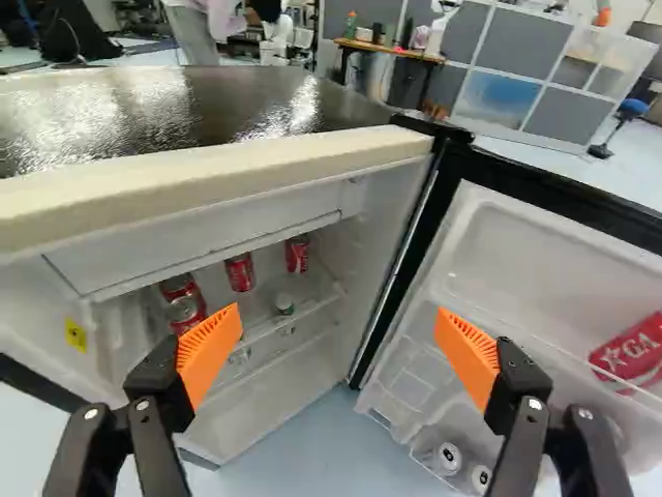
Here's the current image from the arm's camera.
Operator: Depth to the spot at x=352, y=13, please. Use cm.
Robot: I'd say 233.9 centimetres.
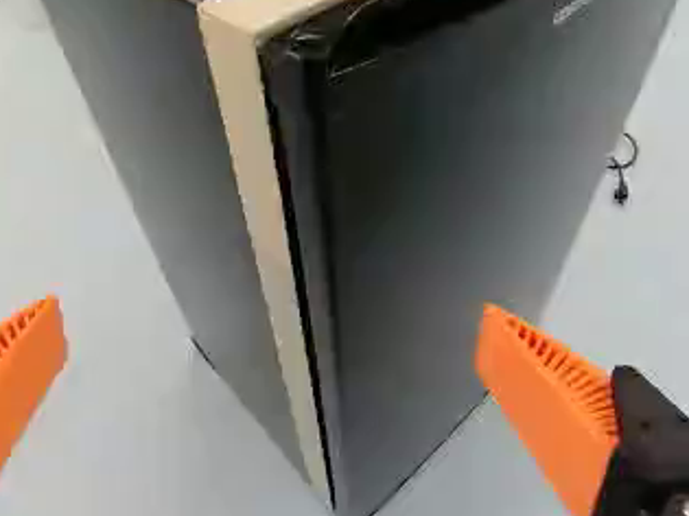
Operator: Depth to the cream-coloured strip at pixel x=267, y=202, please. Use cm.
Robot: I'd say 32.6 centimetres.
